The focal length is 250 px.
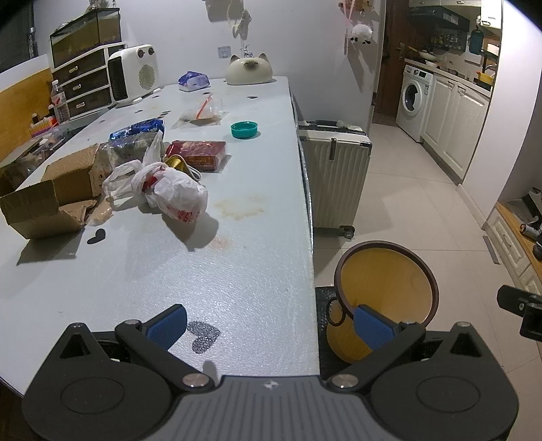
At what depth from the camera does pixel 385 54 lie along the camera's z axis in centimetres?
210.7

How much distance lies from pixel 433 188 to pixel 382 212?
0.675m

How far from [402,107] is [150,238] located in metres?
3.119

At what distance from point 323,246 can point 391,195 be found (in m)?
0.708

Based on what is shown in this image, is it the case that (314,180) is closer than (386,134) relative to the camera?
Yes

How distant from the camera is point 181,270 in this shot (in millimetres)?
221

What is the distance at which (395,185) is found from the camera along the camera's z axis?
64.02 inches

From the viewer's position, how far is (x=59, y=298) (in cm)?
19.3

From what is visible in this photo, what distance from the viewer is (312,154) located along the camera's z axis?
37.57 inches

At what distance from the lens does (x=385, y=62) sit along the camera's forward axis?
2181 mm

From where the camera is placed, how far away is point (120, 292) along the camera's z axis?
0.663ft

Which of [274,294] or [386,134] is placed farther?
[386,134]

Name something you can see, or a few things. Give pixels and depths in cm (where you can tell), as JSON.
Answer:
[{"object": "red packet", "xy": [200, 154], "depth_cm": 33.1}, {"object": "clear bag", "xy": [200, 114]}, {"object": "blue snack bag", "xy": [139, 131]}, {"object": "teal lid", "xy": [245, 130], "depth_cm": 41.0}, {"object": "grey counter", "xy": [210, 271], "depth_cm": 22.0}, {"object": "tied white plastic bag", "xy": [173, 197], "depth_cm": 22.0}]

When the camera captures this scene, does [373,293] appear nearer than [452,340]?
No

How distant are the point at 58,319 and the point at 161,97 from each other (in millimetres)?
867

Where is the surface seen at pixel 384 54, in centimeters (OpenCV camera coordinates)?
(135.7, -229.2, 210.7)

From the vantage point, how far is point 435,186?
1.639 metres

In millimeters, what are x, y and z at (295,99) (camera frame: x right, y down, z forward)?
(115, -660, 990)
